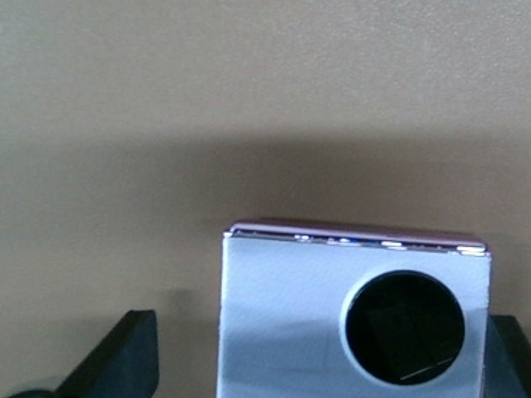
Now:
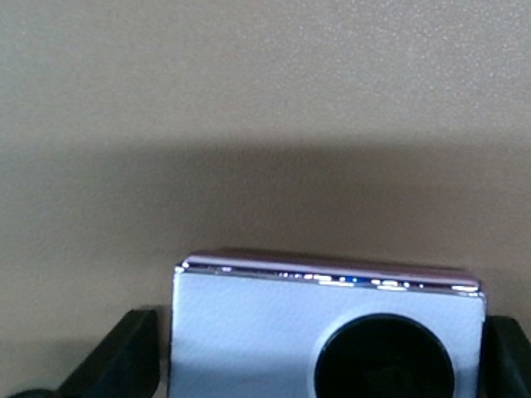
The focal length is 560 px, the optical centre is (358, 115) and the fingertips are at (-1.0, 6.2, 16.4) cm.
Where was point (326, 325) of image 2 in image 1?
[355, 280]
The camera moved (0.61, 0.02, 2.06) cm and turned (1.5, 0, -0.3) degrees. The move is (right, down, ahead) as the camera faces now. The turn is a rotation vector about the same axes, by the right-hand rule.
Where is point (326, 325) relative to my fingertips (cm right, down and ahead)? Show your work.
Same point in image 1: (355, 280)
Lens distortion: small
With the camera's turn undone = (355, 280) rotated by (-1.5, 0, 0.3) degrees = (354, 296)
Shift in y = 296 - 325 = -29 px
Pixels from centre = 296 - 115 = 181 px
Depth = (focal length * move down - pixels from centre * move ahead) / shift = (560 * 0.02 - 181 * 2.06) / (-29) = (11.2 - 372.86) / (-29) = -361.66 / (-29) = 12.5 cm
Right of the camera = (x - centre x) * depth / focal length = (326 - 358) * 12.5 / 560 = -0.7 cm
Down from the camera = (y - centre y) * depth / focal length = (325 - 115) * 12.5 / 560 = 4.7 cm
From the fingertips = (right, down, depth) - fingertips = (-0.7, 4.7, 12.5) - (-1.0, 6.2, 16.4) = (0.3, -1.5, -3.9) cm
Would closing now pinch that exact spot? no
